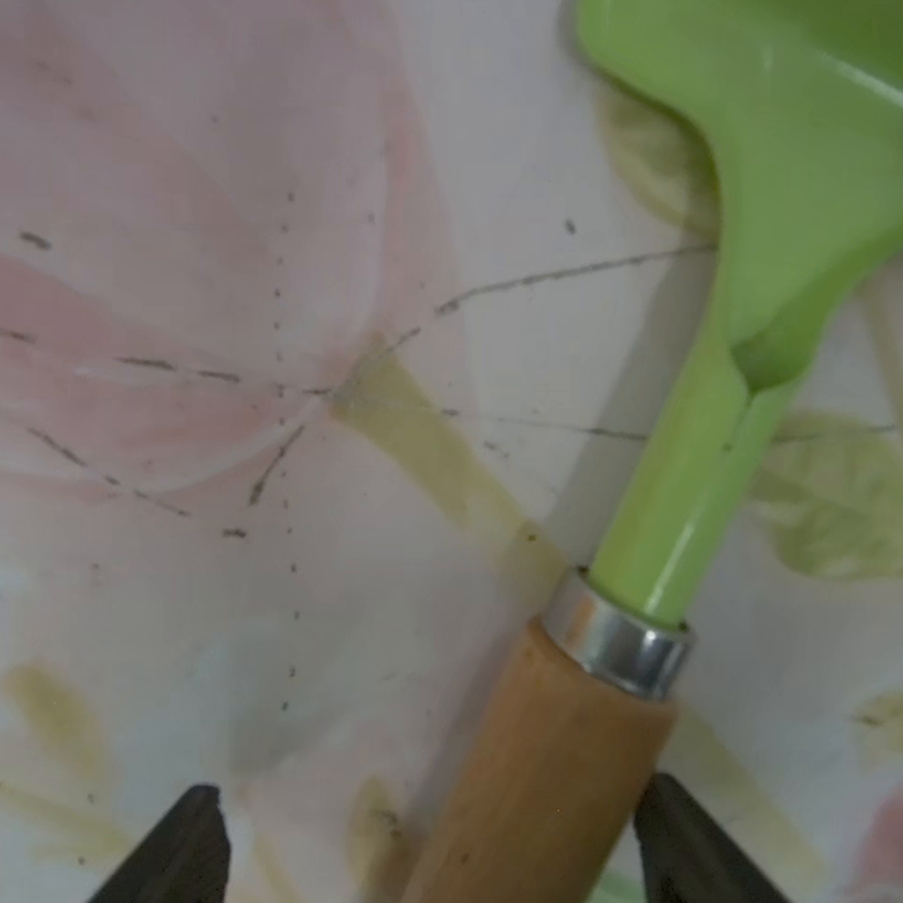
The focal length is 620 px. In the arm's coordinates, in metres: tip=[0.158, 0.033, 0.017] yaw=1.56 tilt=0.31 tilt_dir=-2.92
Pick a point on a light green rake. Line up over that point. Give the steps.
Light green rake: pixel (671, 500)
Where the gripper would land: (428, 816)
Error right in the picture ~ 0.030 m
Error up in the picture ~ 0.049 m
Picture right, in the arm's axes = (cos(yaw), sin(yaw)) = (cos(1.56), sin(1.56)) = (0.011, 1.000)
Picture up, in the arm's axes = (-sin(yaw), cos(yaw)) = (-1.000, 0.011)
Move = error right * picture right + error up * picture up = 0.030 * (0.011, 1.000) + 0.049 * (-1.000, 0.011) = (-0.049, 0.031) m
Target = tip + move = (0.158, 0.033) + (-0.049, 0.031) = (0.109, 0.064) m
Distance to move = sqrt((-0.049)**2 + 0.031**2) = 0.058 m
Lined up to begin with (within 0.02 m)? 0.058 >= 0.02, so no
